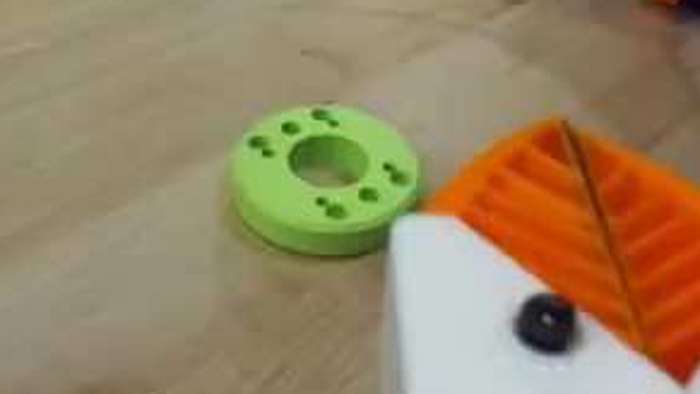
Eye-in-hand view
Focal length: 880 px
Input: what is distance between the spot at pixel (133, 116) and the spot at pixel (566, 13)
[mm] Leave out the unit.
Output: 293
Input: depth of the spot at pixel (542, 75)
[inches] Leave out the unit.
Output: 20.2
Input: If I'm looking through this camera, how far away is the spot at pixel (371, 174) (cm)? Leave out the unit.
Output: 40.6
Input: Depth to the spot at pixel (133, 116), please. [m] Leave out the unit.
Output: 0.451
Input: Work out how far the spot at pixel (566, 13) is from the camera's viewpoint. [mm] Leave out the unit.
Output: 571
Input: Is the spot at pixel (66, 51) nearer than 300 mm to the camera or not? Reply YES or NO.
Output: NO
